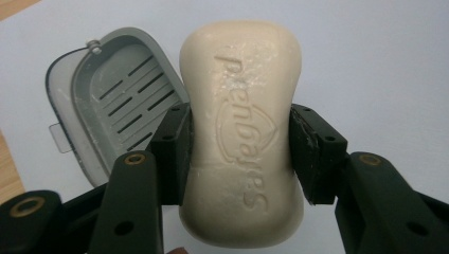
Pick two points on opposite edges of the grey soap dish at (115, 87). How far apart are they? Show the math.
Physical span ~ 7.8 cm
Opposite edges: (63, 130), (174, 72)
Span in pixels = sqrt((174 - 63)**2 + (130 - 72)**2) = 125 px
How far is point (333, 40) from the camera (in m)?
0.220
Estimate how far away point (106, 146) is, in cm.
17.5
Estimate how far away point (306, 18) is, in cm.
22.4
